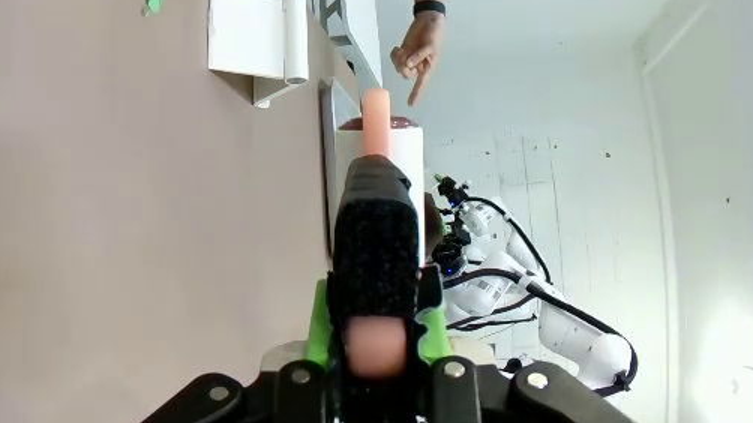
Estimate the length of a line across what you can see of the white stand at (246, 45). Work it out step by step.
Physical size ≈ 10.7 cm
Edges: (209, 45), (306, 45)
Size in pixels = 306 − 209 = 97 px
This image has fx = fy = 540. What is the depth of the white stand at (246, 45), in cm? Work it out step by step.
Distance = focal length × physical size / size in pixels = 540 × 10.7 / 97 = 59.6 cm
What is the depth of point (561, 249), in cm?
369.8
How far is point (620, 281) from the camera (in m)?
3.49
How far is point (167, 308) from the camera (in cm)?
42.3
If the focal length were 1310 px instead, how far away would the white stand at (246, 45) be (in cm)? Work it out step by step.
Distance = focal length × physical size / size in pixels = 1310 × 10.7 / 97 = 144.5 cm
